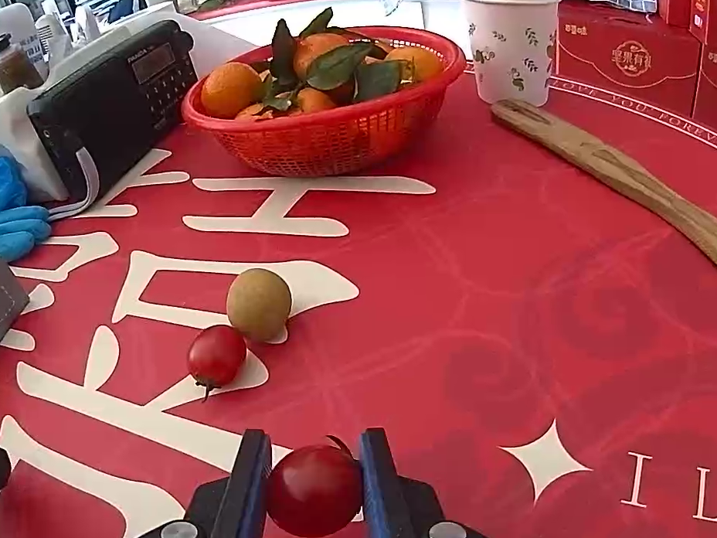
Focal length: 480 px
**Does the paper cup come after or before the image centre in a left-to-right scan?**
After.

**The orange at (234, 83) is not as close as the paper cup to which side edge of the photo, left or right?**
Right.

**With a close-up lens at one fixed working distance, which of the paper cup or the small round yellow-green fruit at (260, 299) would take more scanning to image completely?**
The paper cup.

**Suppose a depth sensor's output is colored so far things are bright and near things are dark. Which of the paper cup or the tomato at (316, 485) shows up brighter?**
The paper cup.

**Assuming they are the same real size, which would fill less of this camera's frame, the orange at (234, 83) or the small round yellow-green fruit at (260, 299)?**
The orange.

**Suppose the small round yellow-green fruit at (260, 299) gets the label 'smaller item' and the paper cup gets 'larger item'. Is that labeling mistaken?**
No.

